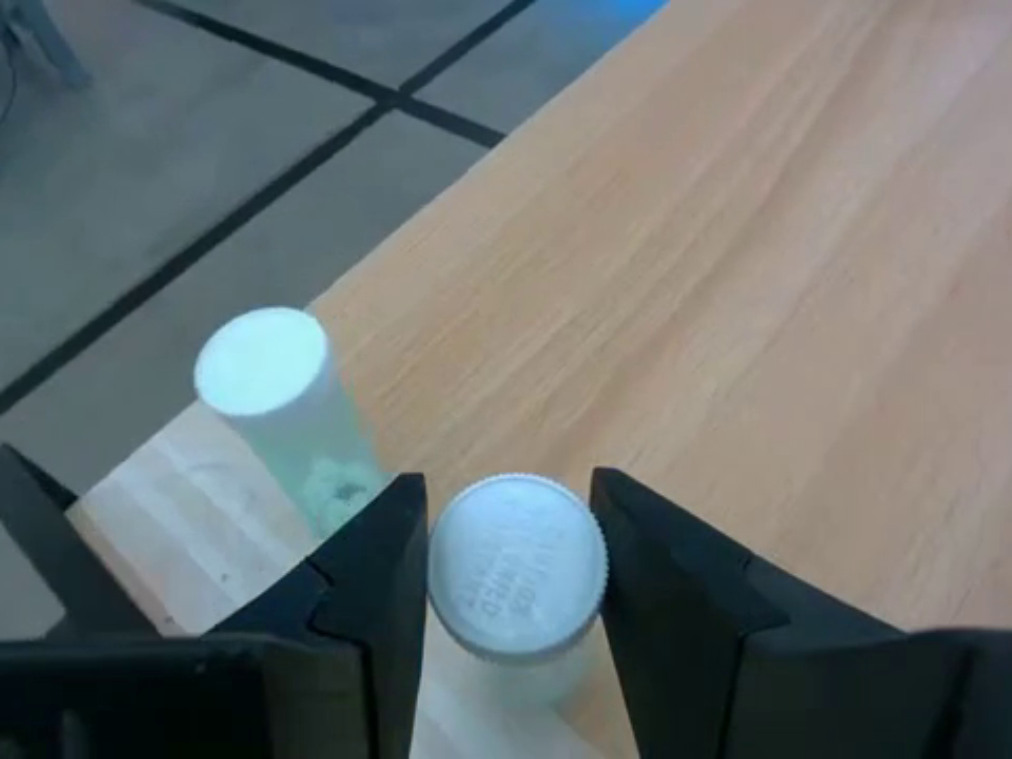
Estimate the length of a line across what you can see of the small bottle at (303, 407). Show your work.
Physical span ≈ 2.2 cm
Edges: (253, 451), (338, 378)
Apparent span = sqrt((338 - 253)^2 + (451 - 378)^2) = 112 px
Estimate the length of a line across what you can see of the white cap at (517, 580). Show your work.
Physical span ≈ 2.5 cm
Edges: (517, 475), (517, 660)
Apparent span = 660 - 475 = 185 px
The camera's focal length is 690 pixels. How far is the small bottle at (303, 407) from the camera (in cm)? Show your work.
Distance = focal length * physical span / apparent span = 690 * 2.2 / 112 = 13.6 cm
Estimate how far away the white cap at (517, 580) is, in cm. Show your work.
Distance = focal length * physical span / apparent span = 690 * 2.5 / 185 = 9.3 cm
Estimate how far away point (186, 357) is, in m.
1.520
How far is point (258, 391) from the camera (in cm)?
12.5
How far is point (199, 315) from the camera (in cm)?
158.5
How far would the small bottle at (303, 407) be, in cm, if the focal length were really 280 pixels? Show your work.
Distance = focal length * physical span / apparent span = 280 * 2.2 / 112 = 5.5 cm
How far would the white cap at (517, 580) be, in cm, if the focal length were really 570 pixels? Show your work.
Distance = focal length * physical span / apparent span = 570 * 2.5 / 185 = 7.7 cm
